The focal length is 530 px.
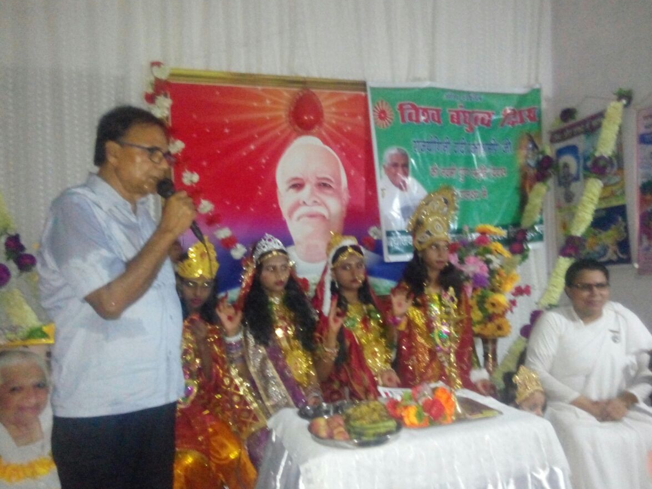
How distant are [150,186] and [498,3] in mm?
3819

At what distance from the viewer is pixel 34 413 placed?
9.88 ft

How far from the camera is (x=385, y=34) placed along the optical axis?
13.6 ft

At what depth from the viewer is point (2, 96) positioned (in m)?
3.30

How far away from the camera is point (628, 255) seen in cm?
381

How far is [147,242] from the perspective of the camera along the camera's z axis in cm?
154

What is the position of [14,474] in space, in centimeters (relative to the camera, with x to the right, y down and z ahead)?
(-176, 129, 296)

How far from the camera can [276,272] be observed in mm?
2925

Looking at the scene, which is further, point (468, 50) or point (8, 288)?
point (468, 50)

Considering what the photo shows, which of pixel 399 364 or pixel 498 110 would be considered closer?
pixel 399 364

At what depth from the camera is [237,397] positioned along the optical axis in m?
2.70

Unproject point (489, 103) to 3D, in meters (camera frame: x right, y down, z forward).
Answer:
(1.33, -1.15, 4.35)

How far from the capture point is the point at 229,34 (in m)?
3.76

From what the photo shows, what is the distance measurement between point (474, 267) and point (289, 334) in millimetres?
1315

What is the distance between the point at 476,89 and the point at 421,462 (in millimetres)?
3320

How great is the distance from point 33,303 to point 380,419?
2.54 meters

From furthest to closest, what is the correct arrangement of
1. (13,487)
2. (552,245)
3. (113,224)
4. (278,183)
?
(552,245), (278,183), (13,487), (113,224)

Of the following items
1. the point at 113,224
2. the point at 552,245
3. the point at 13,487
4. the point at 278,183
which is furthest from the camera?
the point at 552,245

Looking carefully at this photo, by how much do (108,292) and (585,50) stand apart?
13.7 ft

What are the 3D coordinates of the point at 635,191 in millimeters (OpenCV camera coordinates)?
(2153, -369, 3726)

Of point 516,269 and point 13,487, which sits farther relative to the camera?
point 516,269

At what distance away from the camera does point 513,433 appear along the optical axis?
1945 millimetres

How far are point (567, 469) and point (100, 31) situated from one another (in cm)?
361
